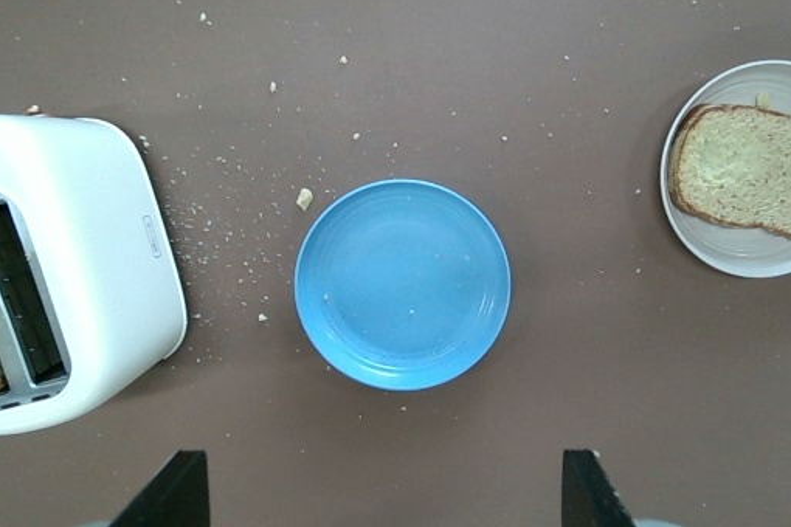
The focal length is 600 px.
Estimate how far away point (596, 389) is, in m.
0.592
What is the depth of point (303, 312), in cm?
55.2
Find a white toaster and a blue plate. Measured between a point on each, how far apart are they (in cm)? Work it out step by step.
White toaster: at (45, 202), depth ≈ 39.9 cm
Blue plate: at (400, 264), depth ≈ 56.5 cm
Gap in the image plane ≈ 23.6 cm
Depth gap = 56.5 − 39.9 = 16.6 cm
Straight-line distance = √(gap in the image plane² + depth gap²) = √(23.6² + 16.6²) = 28.9 cm
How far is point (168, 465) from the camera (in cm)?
13.7
